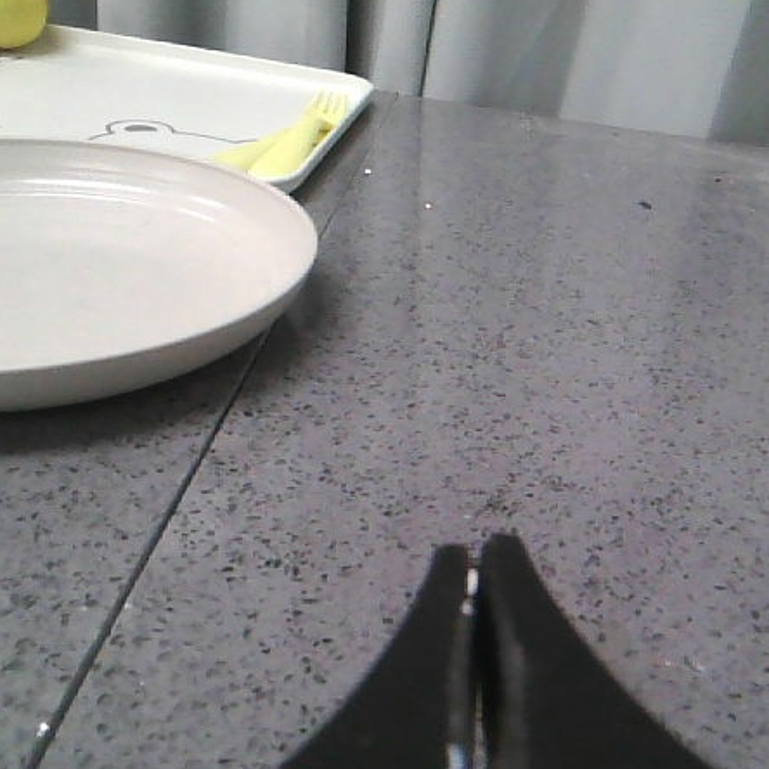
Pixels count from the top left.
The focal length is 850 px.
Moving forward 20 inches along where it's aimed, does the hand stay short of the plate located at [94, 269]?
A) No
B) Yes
A)
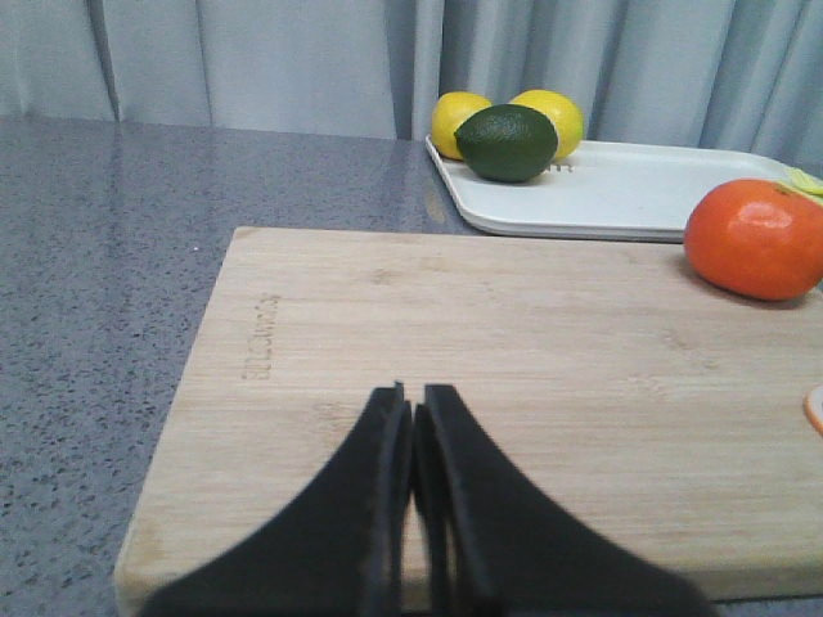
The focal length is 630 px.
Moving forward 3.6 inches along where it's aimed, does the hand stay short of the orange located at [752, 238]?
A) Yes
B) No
A)
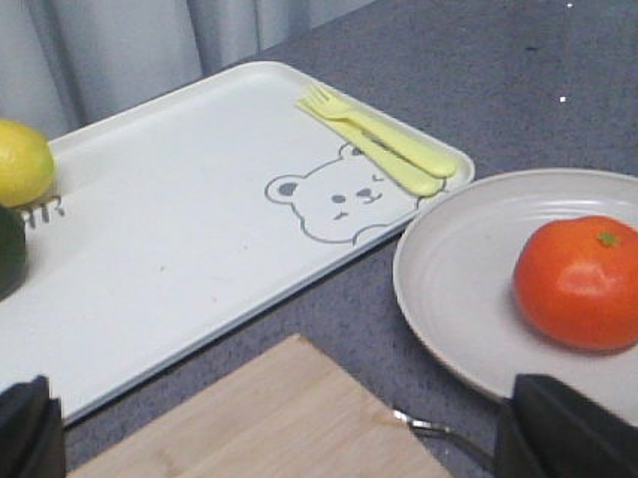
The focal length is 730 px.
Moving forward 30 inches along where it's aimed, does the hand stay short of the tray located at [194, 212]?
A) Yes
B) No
B)
